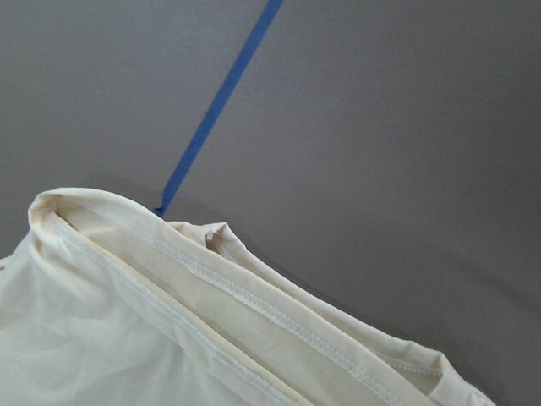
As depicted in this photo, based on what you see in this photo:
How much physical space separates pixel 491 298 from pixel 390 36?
16.4 centimetres

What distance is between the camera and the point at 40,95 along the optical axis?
0.33 metres

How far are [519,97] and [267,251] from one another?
0.17 meters

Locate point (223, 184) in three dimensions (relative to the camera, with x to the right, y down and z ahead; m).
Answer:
(-0.033, -0.012, 0.268)

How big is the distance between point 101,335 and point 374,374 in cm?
19.1

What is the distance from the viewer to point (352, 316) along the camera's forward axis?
232 millimetres

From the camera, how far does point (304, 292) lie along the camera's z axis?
9.44 inches

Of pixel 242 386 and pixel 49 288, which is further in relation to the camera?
pixel 49 288

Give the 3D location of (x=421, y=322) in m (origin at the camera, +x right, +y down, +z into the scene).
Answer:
(0.085, 0.068, 0.221)

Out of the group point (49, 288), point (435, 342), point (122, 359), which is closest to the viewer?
point (435, 342)

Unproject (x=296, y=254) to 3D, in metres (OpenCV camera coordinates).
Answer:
(0.016, 0.033, 0.248)

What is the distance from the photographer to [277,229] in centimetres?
25.3

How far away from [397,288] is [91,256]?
0.22 meters

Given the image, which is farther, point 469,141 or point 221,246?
point 221,246

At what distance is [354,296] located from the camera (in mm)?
234

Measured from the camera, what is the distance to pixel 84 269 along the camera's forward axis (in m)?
0.29

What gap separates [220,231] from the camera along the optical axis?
25.9 cm

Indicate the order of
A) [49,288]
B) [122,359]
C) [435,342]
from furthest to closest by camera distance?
[49,288] > [122,359] > [435,342]

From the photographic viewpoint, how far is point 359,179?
24.0 centimetres

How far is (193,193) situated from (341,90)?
12.1cm

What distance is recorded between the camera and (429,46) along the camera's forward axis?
0.767 feet

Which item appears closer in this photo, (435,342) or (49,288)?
(435,342)

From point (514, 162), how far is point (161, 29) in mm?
256
